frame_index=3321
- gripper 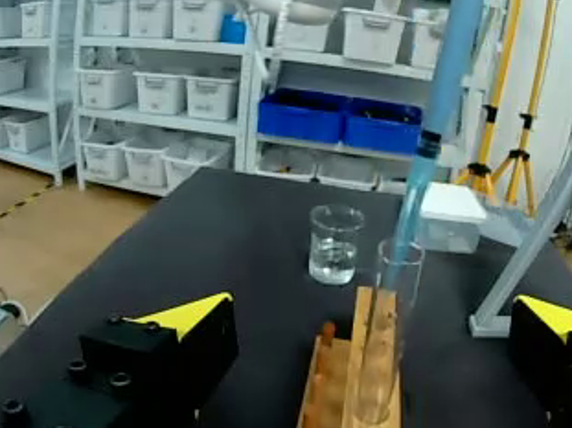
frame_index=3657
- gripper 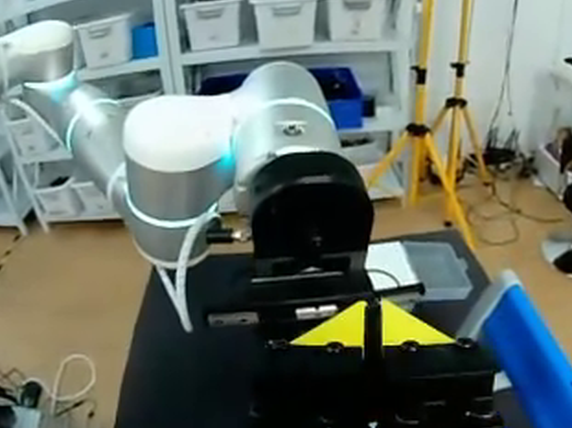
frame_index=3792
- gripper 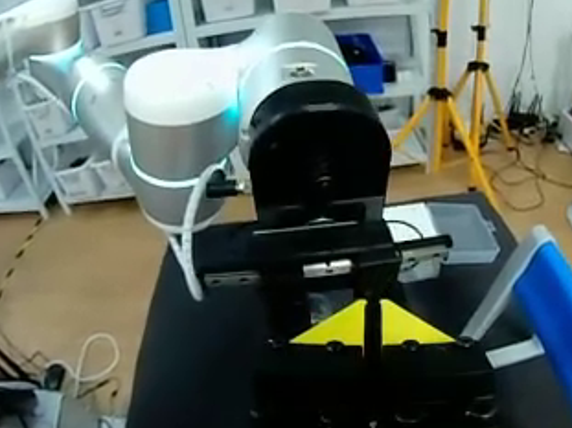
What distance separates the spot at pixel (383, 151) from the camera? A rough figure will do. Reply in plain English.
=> The spot at pixel (383, 151) sits 0.2 meters from the camera.
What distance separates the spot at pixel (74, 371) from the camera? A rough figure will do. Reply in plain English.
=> The spot at pixel (74, 371) appears at a camera distance of 1.5 meters.
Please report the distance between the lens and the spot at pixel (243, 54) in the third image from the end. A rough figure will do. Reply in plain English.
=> The camera is separated from the spot at pixel (243, 54) in the third image from the end by 1.8 meters.
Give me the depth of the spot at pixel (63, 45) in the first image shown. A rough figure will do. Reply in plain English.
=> As far as I can tell, the spot at pixel (63, 45) in the first image shown is 2.2 meters from the camera.
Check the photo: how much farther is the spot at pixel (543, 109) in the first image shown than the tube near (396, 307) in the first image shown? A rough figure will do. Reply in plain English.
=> The spot at pixel (543, 109) in the first image shown sits deeper in the scene than the tube near (396, 307) in the first image shown, by 1.8 meters.
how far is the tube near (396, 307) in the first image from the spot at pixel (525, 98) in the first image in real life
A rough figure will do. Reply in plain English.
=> The real-world distance between the spot at pixel (525, 98) in the first image and the tube near (396, 307) in the first image is approximately 2.4 meters.
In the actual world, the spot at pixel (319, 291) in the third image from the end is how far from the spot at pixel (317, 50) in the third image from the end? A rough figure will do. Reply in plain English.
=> From the spot at pixel (319, 291) in the third image from the end to the spot at pixel (317, 50) in the third image from the end it is 1.6 meters.
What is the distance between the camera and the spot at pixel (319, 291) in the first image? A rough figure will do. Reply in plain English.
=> The photo places the spot at pixel (319, 291) in the first image at a depth of 0.5 meters.
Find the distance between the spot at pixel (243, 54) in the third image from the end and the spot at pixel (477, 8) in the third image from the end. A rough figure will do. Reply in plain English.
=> In the real scene, the spot at pixel (243, 54) in the third image from the end and the spot at pixel (477, 8) in the third image from the end are separated by 1.9 meters, point to point.
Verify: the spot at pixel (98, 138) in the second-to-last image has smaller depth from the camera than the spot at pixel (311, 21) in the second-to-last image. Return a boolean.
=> true
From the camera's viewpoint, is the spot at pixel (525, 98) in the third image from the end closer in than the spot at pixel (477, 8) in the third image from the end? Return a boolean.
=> false
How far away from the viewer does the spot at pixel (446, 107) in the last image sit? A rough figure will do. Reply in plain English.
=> The spot at pixel (446, 107) in the last image is at a depth of 1.7 meters.
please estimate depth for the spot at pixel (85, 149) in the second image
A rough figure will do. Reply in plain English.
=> The z-distance from the camera to the spot at pixel (85, 149) in the second image is 0.4 meters.
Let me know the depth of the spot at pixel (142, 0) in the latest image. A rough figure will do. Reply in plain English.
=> The z-distance from the camera to the spot at pixel (142, 0) in the latest image is 1.6 meters.
